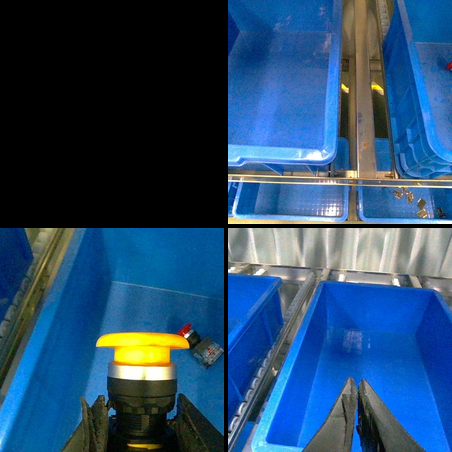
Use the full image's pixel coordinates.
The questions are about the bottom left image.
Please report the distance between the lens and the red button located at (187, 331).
39.8 centimeters
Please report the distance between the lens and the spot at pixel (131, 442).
7.9 centimeters
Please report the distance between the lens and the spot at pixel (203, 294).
46.7 centimeters
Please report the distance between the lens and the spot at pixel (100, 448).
7.3 centimeters
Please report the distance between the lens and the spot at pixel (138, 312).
45.2 centimeters
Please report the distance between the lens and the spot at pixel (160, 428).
8.2 centimeters
